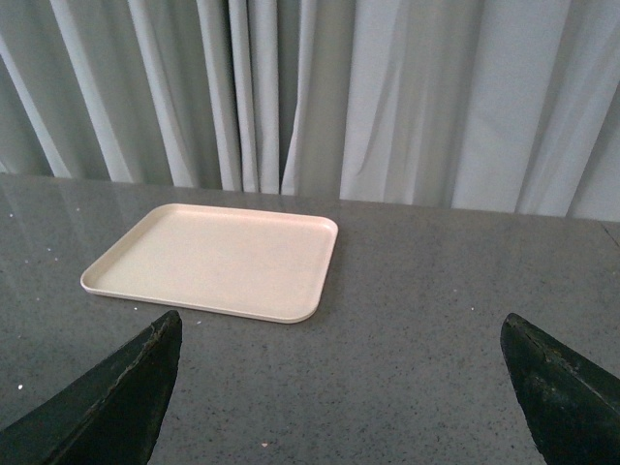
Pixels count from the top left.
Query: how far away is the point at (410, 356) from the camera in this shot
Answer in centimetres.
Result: 39
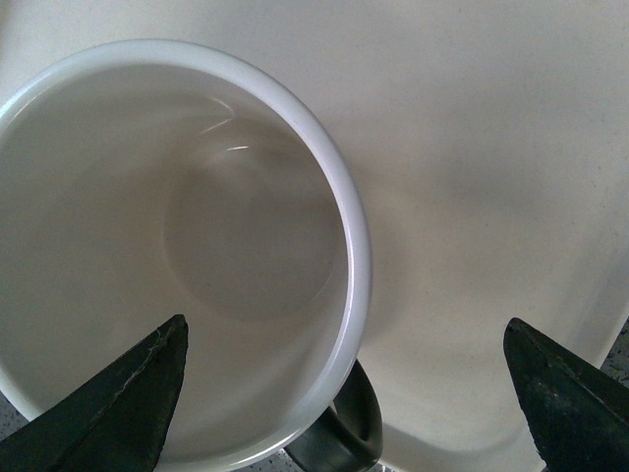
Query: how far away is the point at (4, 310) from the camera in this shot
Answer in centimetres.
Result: 9
